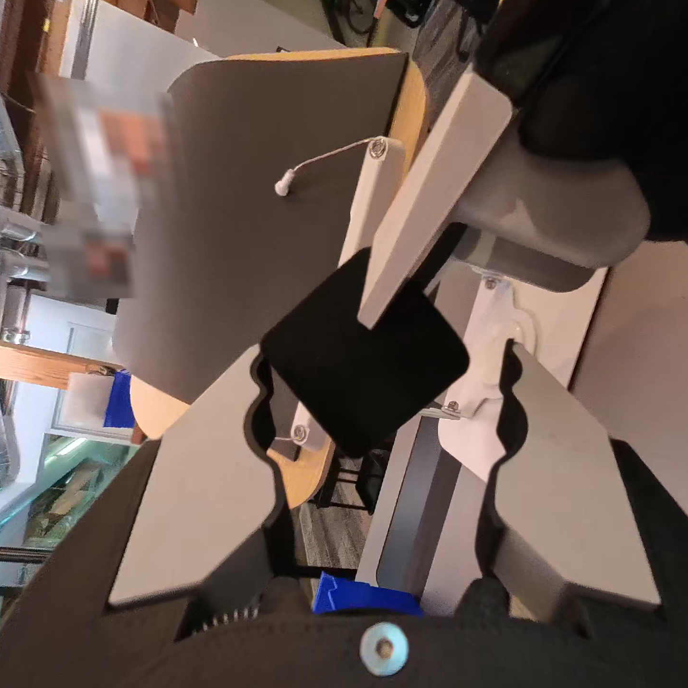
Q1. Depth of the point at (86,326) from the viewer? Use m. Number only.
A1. 3.669

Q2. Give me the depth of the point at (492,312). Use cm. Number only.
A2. 37.8

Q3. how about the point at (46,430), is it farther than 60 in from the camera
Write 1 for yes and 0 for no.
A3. 1

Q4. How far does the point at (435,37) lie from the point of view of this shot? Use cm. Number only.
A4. 385.7

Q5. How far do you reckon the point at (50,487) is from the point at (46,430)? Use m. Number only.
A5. 1.200

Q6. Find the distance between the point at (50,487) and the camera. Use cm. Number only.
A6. 439.0

